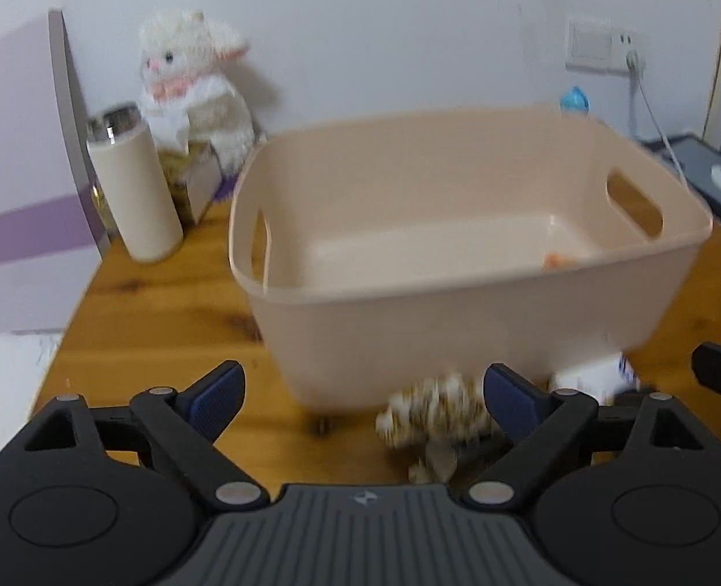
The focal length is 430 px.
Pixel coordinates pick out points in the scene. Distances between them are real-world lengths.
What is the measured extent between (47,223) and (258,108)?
39.5 cm

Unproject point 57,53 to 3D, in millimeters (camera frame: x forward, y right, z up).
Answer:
(440, -450, 341)

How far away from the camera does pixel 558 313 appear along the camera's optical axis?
0.207 metres

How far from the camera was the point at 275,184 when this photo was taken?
13.00 inches

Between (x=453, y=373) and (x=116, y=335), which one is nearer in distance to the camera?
(x=453, y=373)

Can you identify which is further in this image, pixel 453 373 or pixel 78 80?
pixel 78 80

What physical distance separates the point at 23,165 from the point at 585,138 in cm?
75.4

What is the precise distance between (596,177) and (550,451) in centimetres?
33.9

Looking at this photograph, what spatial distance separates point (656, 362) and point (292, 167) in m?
0.328

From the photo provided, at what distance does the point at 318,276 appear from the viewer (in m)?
0.370

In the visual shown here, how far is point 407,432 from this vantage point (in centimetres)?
20.9

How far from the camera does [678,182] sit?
23.4 cm

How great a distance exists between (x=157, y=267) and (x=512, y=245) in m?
0.346

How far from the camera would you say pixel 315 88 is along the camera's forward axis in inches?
22.96

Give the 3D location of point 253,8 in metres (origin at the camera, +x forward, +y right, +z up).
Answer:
(0.488, -0.151, 0.391)

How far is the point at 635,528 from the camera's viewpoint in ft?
0.151

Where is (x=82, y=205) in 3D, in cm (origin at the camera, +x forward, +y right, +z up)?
(55.0, -42.6, 12.6)

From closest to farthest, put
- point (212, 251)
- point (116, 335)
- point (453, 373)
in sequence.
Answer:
point (453, 373)
point (116, 335)
point (212, 251)

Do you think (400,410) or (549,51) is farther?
(549,51)

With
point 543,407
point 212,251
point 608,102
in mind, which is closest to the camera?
point 543,407

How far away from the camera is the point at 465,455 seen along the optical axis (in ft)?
0.693

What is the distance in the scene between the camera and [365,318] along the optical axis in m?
0.191

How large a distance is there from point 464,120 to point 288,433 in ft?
0.915
